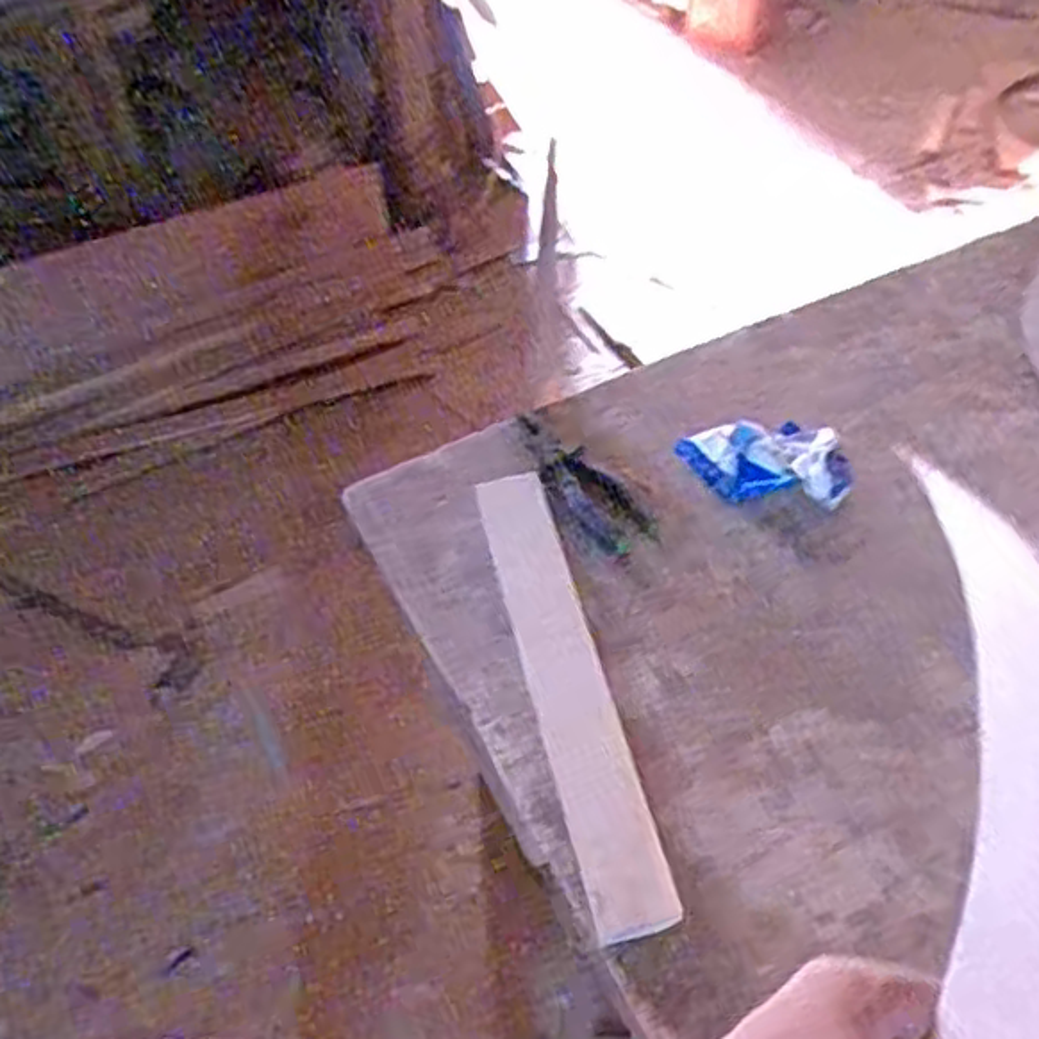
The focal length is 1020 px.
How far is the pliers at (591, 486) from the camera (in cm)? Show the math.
Edge pixels: (516, 419), (655, 538)
Physical size across the line of sight ≈ 15.5 cm
Size in pixels = √((655 − 516)² + (538 − 419)²) = 183 px
Distance = focal length × physical size ÷ size in pixels = 1020 × 15.5 ÷ 183 = 86.4 cm
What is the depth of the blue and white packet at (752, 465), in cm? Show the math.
Edge pixels: (680, 460), (851, 467)
Physical size across the line of sight ≈ 14.2 cm
Size in pixels = √((851 − 680)² + (467 − 460)²) = 171 px
Distance = focal length × physical size ÷ size in pixels = 1020 × 14.2 ÷ 171 = 84.7 cm
